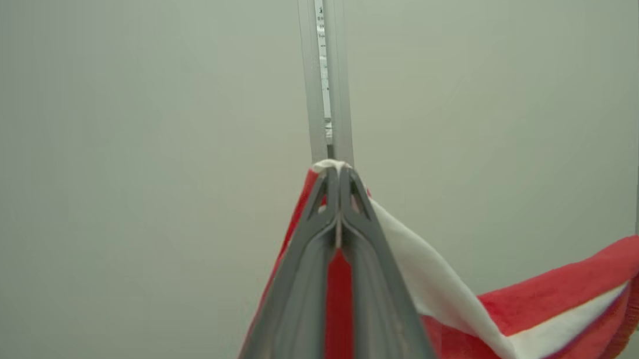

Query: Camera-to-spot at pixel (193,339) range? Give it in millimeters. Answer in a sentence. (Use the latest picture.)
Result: It's about 506 millimeters away.
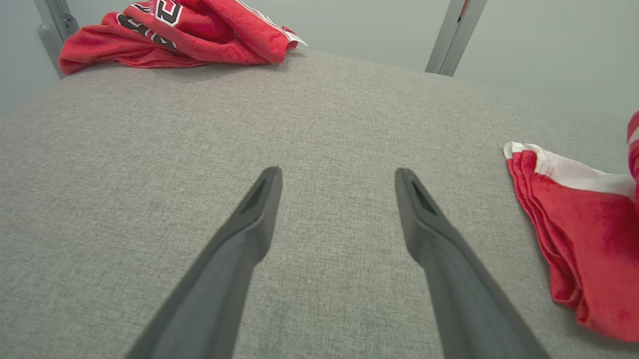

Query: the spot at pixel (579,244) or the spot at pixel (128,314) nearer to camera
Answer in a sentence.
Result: The spot at pixel (128,314) is closer to the camera.
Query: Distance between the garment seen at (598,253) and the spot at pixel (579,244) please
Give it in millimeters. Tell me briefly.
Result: Looks like 12 millimeters.
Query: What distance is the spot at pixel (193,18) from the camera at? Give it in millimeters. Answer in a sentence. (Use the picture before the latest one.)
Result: That's 448 millimeters.
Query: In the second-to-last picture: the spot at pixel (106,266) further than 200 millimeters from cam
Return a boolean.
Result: True
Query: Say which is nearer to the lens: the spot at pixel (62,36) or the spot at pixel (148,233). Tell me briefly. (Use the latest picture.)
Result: Should be the spot at pixel (148,233).
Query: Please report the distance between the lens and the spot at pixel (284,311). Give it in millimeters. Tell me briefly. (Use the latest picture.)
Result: 160 millimeters, roughly.
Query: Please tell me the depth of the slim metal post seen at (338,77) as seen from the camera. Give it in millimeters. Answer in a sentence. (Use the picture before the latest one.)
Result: I'd estimate 535 millimeters.
